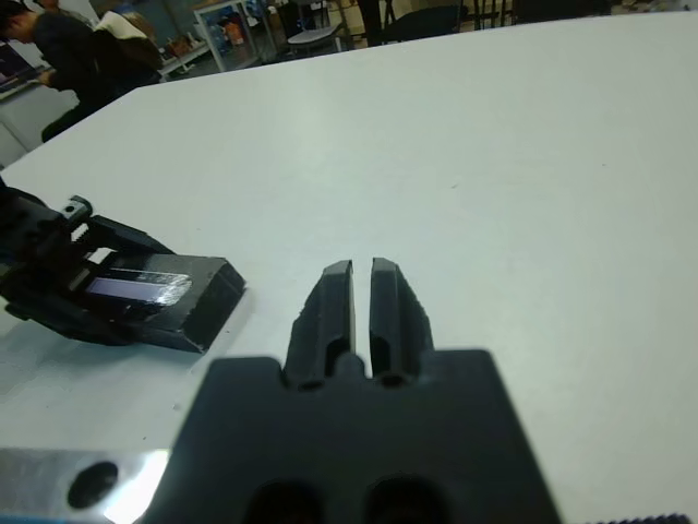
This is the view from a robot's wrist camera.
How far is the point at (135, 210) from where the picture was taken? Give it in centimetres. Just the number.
33.5

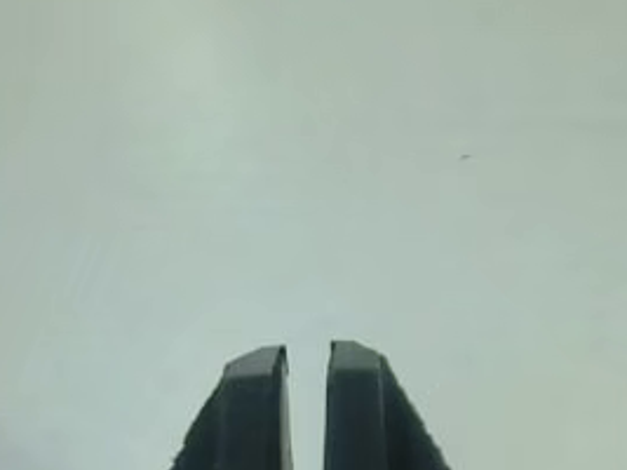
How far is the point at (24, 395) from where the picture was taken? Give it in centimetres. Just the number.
20.1

